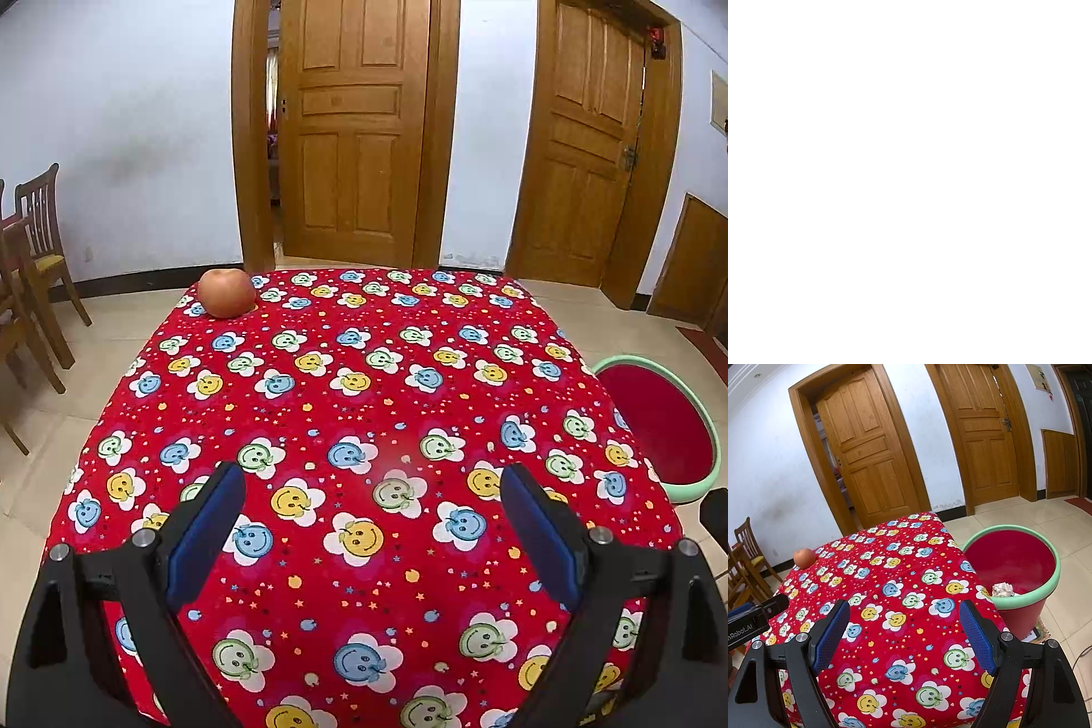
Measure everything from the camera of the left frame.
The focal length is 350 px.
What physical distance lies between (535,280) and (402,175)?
103.6cm

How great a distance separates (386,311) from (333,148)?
1543mm

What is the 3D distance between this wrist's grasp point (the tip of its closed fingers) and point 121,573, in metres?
0.098

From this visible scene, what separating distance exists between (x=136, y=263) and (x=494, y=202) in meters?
1.929

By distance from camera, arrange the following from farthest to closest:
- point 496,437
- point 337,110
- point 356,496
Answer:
point 337,110
point 496,437
point 356,496

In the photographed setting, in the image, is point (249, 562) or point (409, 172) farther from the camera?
point (409, 172)

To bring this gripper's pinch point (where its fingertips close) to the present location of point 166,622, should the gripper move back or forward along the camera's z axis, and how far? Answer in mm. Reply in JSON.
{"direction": "back", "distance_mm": 87}

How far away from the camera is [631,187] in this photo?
1.427m

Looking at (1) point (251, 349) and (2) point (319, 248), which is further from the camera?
(2) point (319, 248)

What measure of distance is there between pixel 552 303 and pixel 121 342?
2239 millimetres

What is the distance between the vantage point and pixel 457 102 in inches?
44.20

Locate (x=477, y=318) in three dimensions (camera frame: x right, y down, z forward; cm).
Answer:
(15.0, -6.2, 43.6)

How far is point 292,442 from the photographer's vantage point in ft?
0.899

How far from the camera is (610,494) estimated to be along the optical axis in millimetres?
223

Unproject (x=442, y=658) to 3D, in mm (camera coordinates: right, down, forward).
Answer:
(44, 171, 141)

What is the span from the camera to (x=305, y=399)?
313 mm

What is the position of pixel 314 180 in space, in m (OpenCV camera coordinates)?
(-0.276, -0.995, 1.678)

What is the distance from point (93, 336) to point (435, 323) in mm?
1795

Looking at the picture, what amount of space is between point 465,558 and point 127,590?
205 mm

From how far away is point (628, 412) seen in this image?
43.9 centimetres

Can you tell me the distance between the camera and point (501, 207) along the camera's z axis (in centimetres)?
143.0

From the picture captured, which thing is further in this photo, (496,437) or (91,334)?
(91,334)

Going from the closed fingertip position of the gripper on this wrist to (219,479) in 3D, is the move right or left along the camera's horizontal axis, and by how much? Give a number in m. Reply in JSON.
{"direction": "left", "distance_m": 0.049}

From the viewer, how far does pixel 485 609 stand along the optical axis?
16.5cm

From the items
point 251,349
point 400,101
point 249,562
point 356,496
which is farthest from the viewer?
point 400,101

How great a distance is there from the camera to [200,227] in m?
1.499

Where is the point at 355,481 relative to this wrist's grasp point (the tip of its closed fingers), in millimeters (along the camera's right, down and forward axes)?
(-11, 49, 116)
